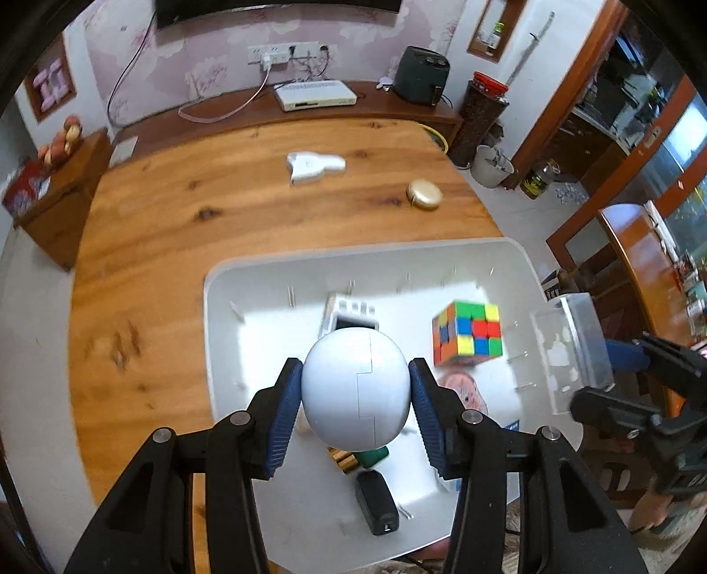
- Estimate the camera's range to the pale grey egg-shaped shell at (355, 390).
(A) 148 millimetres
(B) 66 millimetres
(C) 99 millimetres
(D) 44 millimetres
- (C) 99 millimetres
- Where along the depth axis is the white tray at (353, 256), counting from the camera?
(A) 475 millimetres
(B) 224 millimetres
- (B) 224 millimetres
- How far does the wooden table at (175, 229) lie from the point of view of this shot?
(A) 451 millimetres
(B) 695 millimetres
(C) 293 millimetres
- (C) 293 millimetres
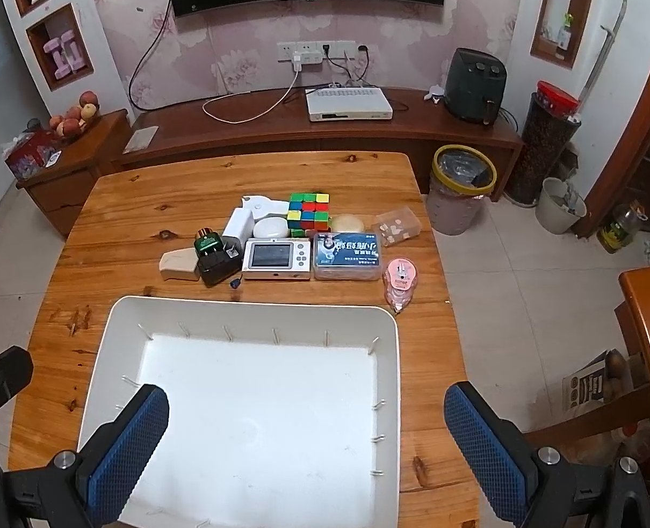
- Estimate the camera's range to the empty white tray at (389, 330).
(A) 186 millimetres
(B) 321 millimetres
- (B) 321 millimetres
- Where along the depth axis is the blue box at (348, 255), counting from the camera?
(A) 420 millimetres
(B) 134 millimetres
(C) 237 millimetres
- (A) 420 millimetres
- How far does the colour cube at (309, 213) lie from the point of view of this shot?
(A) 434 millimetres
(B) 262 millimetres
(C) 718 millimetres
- (A) 434 millimetres
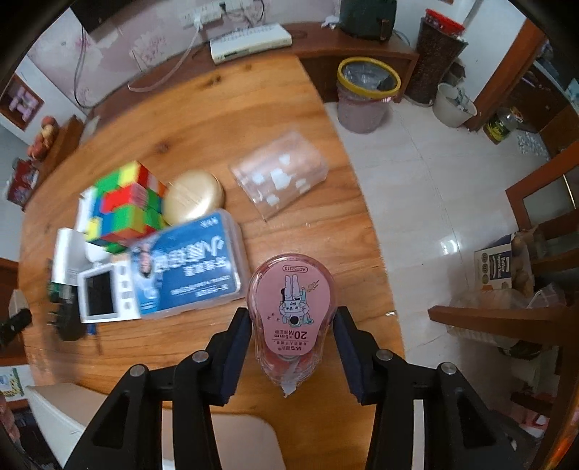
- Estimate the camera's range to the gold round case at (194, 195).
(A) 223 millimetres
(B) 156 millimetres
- (B) 156 millimetres
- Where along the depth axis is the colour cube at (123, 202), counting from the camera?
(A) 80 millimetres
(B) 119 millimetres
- (B) 119 millimetres
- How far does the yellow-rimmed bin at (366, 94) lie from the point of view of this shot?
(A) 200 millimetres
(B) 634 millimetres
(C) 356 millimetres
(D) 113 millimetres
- (B) 634 millimetres
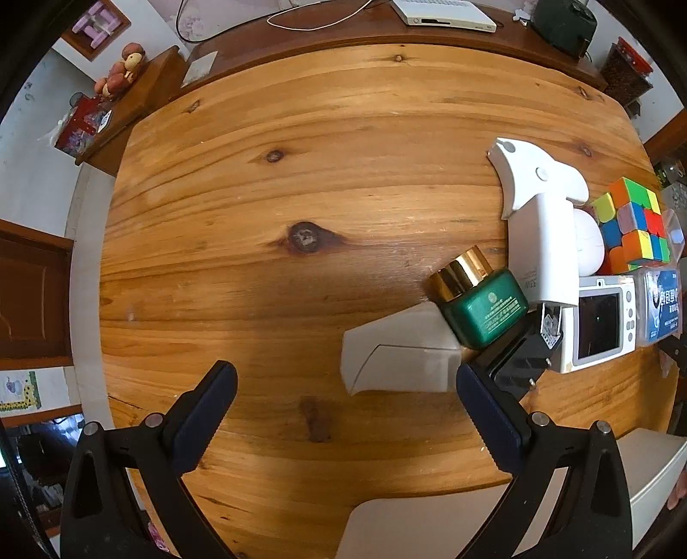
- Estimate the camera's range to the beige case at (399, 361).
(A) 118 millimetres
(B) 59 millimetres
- (A) 118 millimetres
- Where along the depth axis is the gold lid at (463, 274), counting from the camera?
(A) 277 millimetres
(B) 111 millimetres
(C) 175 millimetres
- (B) 111 millimetres
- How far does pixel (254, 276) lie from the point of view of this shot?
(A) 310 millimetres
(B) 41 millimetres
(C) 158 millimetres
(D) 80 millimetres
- (C) 158 millimetres
